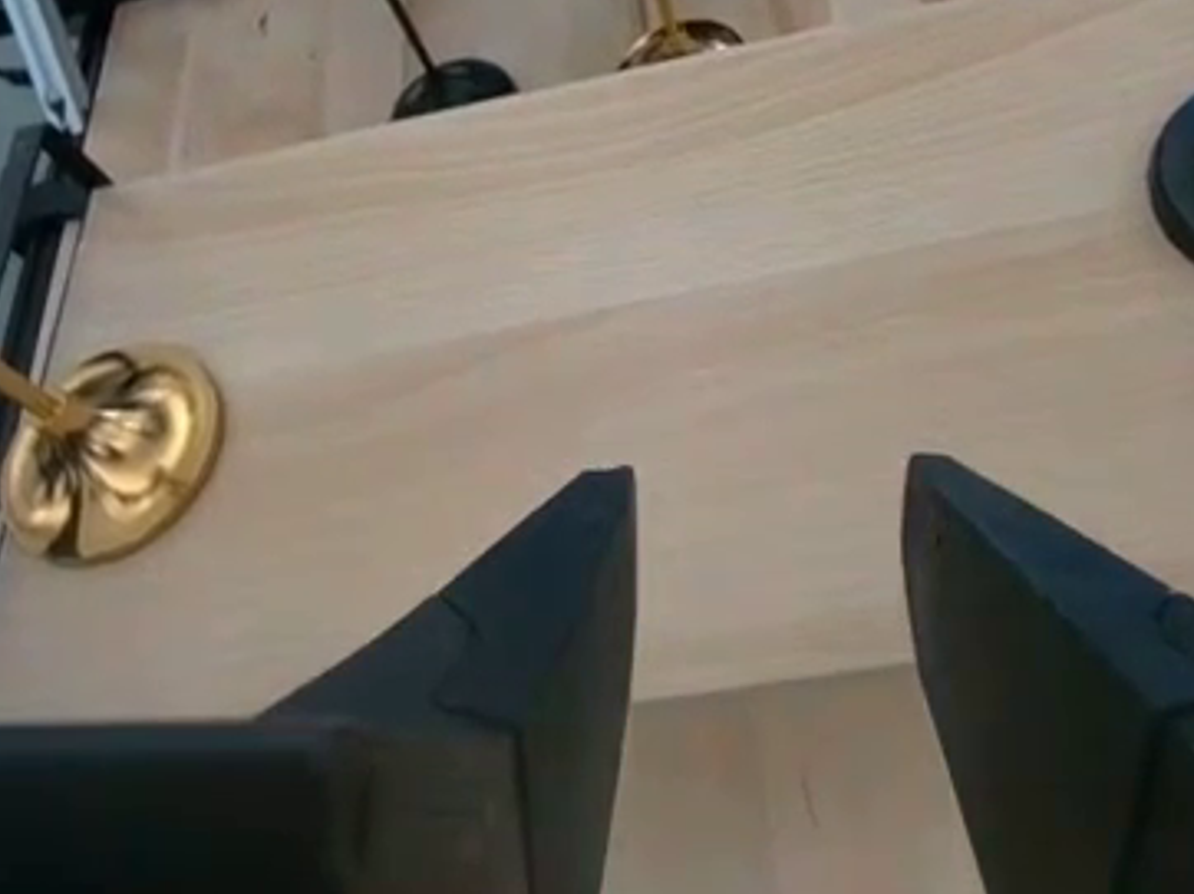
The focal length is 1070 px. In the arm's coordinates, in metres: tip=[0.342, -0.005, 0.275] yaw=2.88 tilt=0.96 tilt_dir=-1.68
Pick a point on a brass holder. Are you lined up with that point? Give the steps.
Brass holder: at (110, 456)
Where the gripper would land if lowered straight down: (904, 855)
Error right in the image ≈ -0.198 m
Error up in the image ≈ 0.084 m
Image right, in the arm's axes = (cos(yaw), sin(yaw)) = (cos(2.88), sin(2.88)) = (-0.966, 0.259)
Image up, in the arm's axes = (-sin(yaw), cos(yaw)) = (-0.259, -0.966)
Move = error right × image right + error up × image up = -0.198 × (-0.966, 0.259) + 0.084 × (-0.259, -0.966) = (0.170, -0.132) m
Target = tip + move = (0.342, -0.005) + (0.170, -0.132) = (0.512, -0.137) m
Length of the move = √(0.170² + (-0.132)²) = 0.215 m
Lined up (within 0.02 m)? 0.215 ≥ 0.02, so no
